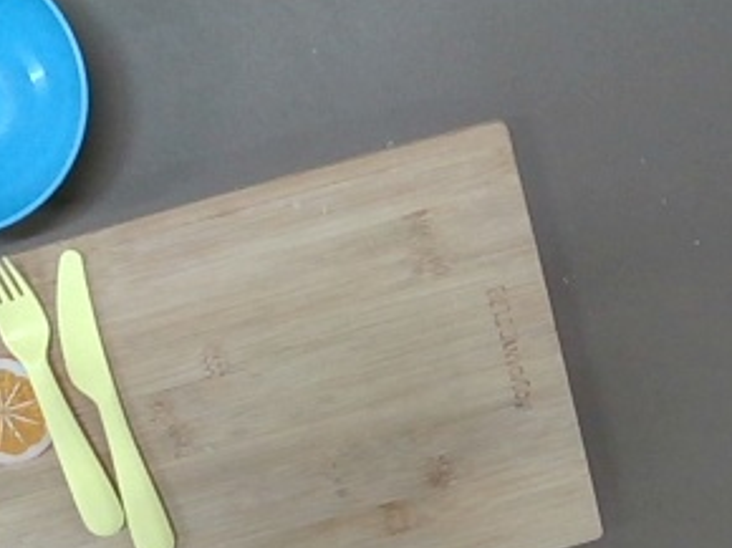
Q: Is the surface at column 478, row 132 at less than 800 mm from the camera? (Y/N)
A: Y
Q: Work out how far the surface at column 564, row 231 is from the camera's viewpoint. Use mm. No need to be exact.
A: 529
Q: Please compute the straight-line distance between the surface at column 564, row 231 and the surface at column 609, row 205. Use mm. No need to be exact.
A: 28
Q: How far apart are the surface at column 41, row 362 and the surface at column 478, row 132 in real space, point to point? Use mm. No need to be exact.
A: 255
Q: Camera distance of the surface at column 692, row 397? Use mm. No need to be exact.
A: 546
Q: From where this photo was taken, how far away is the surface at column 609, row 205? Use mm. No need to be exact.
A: 529
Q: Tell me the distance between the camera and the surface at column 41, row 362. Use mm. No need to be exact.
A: 503
